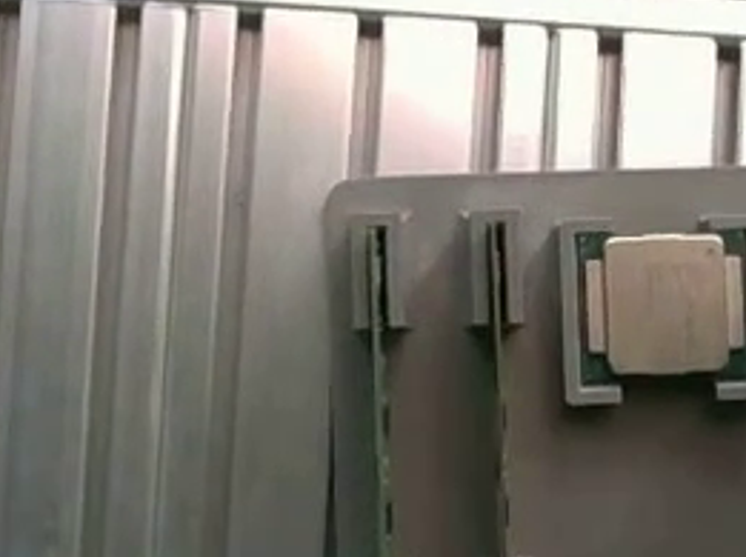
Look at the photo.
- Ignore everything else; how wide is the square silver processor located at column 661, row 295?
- 0.049 meters
